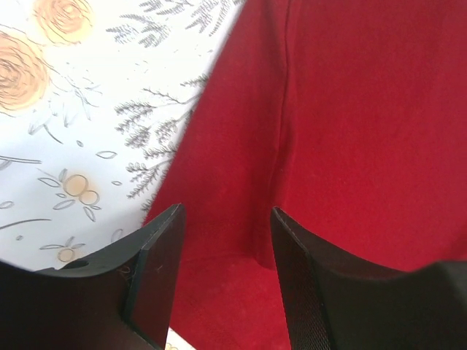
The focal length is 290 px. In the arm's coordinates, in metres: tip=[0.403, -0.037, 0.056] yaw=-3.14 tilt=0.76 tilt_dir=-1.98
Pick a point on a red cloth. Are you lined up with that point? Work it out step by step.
Red cloth: at (330, 119)
Where the gripper would land if it went straight down: (203, 194)
Gap right in the picture ~ 0.095 m
Gap up in the picture ~ 0.048 m
Picture right, in the arm's axes = (cos(yaw), sin(yaw)) = (cos(-3.14), sin(-3.14)) = (-1.000, -0.002)
Picture up, in the arm's axes = (-sin(yaw), cos(yaw)) = (0.002, -1.000)
Move = gap right * picture right + gap up * picture up = 0.095 * (-1.000, -0.002) + 0.048 * (0.002, -1.000) = (-0.095, -0.048) m
Goal = tip + move = (0.403, -0.037) + (-0.095, -0.048) = (0.308, -0.085) m
Distance to move = sqrt((-0.095)**2 + (-0.048)**2) = 0.106 m
Lined up (within 0.02 m)? 0.106 >= 0.02, so no
